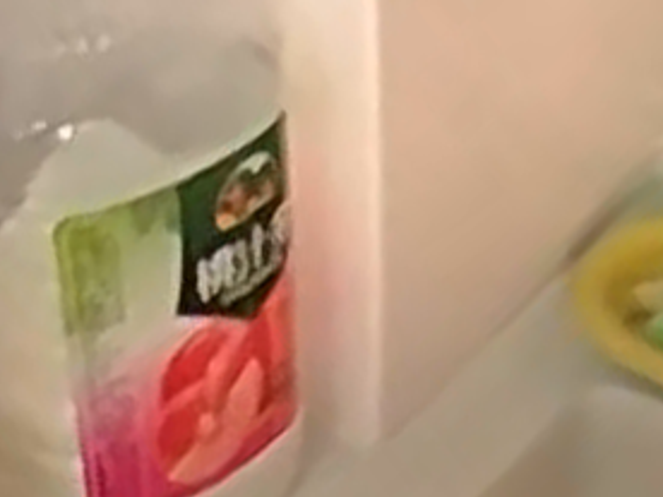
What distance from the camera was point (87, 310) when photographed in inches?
22.52

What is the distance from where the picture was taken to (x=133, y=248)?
1.862 feet

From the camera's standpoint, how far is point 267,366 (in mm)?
637

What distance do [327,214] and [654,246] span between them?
18.0 centimetres

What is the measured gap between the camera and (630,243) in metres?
0.770

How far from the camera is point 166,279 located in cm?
58.2

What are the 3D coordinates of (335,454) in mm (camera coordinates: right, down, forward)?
(1, 75, 700)

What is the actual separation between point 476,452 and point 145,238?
206mm

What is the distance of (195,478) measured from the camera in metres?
0.638

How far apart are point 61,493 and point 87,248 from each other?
4.41 inches

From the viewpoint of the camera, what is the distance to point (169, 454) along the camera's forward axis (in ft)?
2.042

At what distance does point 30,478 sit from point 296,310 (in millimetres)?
110

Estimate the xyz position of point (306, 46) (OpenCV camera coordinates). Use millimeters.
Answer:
(-8, -64, 597)

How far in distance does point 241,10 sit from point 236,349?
4.34 inches

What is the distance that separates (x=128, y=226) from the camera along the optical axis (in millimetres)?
561

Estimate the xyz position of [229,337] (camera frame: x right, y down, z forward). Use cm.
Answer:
(-3.3, 2.9, 61.7)

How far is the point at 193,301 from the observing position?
594 millimetres
